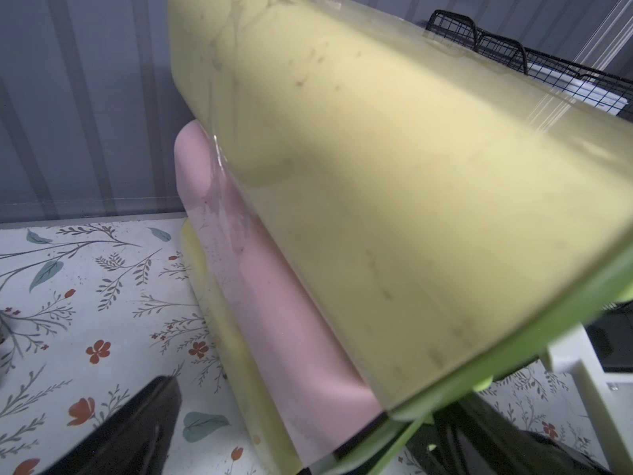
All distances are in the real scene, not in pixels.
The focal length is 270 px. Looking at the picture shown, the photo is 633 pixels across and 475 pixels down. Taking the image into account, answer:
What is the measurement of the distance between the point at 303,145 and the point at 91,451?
85 millimetres

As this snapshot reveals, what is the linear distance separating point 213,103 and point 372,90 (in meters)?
0.082

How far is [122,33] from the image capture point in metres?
0.220

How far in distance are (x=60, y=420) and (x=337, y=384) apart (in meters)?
0.204

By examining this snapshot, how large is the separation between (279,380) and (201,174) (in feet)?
0.368

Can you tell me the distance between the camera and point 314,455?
10.1 centimetres

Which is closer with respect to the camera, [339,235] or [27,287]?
[339,235]

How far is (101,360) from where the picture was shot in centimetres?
19.6

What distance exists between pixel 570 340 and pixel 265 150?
0.636ft

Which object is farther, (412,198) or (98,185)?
(98,185)

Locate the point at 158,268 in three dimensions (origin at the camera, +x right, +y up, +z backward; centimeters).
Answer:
(-16.3, -3.0, -26.4)

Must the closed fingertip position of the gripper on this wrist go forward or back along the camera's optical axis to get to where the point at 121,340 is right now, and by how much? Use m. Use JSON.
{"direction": "forward", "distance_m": 0.114}

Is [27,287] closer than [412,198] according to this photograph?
No

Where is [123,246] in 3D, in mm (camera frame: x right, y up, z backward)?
(-204, -9, -269)

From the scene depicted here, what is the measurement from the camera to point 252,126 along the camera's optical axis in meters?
0.089

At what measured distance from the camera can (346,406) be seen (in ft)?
0.288

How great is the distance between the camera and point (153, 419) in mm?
78

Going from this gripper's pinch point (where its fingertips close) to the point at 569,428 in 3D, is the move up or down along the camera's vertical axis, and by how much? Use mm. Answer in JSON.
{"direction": "down", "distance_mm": 128}

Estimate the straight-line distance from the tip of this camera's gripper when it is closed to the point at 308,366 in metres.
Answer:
0.007

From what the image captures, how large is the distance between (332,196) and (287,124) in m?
0.025

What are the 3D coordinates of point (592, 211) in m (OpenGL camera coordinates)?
(0.039, 0.003, -0.041)

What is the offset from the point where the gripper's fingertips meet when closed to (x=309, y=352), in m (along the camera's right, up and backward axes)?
(0.003, 0.011, -0.002)

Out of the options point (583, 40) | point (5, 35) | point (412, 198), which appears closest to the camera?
point (412, 198)

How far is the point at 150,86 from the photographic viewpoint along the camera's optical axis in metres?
0.253

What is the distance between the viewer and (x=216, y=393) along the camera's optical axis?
0.674 feet

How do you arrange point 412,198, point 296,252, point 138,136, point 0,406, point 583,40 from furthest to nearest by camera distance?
point 583,40 → point 138,136 → point 0,406 → point 296,252 → point 412,198

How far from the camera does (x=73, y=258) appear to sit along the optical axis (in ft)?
0.798
